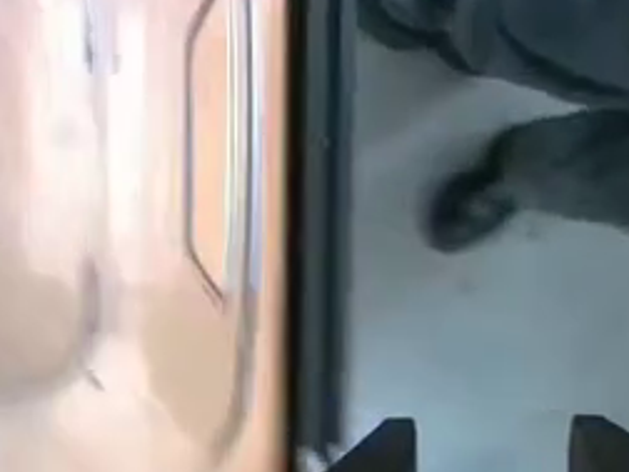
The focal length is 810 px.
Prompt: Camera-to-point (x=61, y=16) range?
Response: Approximately 27.8 cm.

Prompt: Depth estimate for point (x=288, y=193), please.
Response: Approximately 32.5 cm.

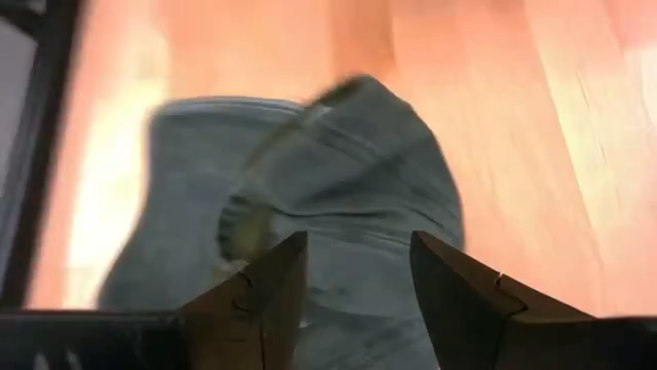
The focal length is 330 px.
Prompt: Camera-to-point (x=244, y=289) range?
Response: Approximately 6.5 cm.

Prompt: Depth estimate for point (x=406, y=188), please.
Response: Approximately 21.5 cm.

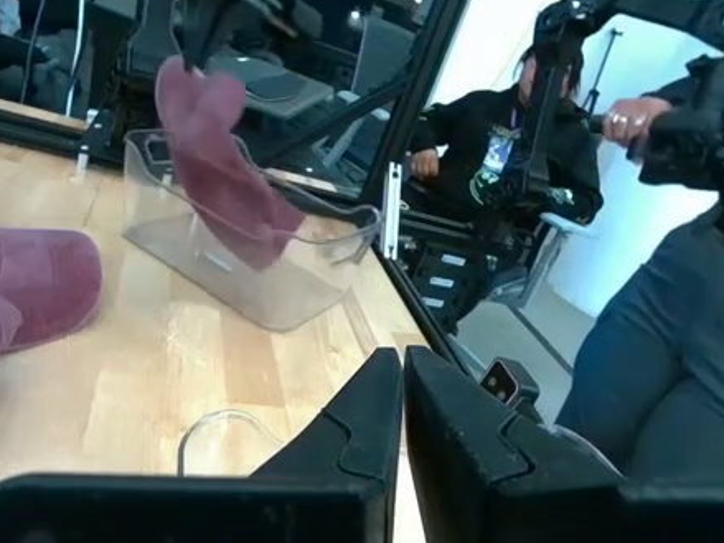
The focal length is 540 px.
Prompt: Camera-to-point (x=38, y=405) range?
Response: Approximately 34.6 cm.

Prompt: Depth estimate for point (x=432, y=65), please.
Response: Approximately 76.9 cm.

